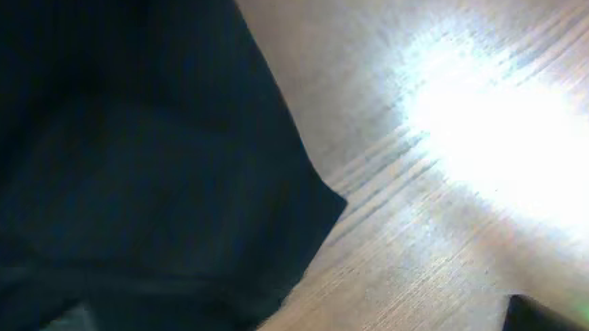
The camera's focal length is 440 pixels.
Question: Which way must you shift to be aligned with the black fabric seen at (97, 179): left or right?
Answer: I'd say left.

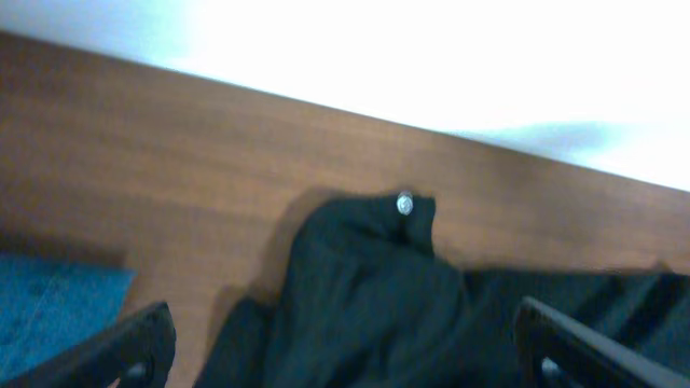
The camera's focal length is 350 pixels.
Question: Which way must you shift to be aligned with the black fabric seen at (384, 319): left or right?
Answer: I'd say right.

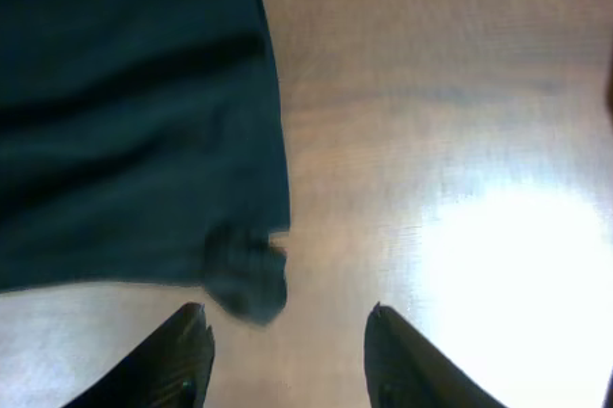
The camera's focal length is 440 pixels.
Question: Which way must you shift to be aligned with the black fabric seen at (72, 155): left or right?
Answer: I'd say left.

